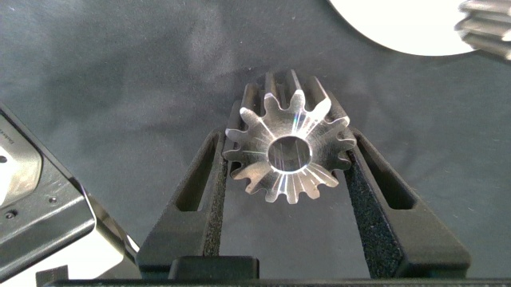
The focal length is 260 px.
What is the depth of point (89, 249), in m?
0.289
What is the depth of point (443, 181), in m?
0.174
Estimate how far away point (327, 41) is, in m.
0.129
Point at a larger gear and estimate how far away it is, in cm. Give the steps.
Pixel: (293, 143)
Endpoints: (230, 120), (346, 156)
Apparent span = sqrt((346 - 230)^2 + (156 - 120)^2) = 121 px
Physical span: about 4.9 cm
Distance = focal length * physical span / apparent span = 260 * 4.9 / 121 = 10.5 cm
